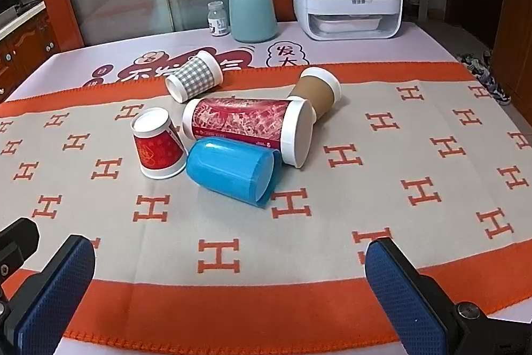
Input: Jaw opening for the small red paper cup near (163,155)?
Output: It measures about 5.8 cm.
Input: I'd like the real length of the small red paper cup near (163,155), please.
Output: It's about 9.9 cm long.
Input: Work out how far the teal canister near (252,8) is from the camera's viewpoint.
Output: Its depth is about 70.6 cm.
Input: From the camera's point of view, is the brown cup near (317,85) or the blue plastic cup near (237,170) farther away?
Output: The brown cup, it's more distant.
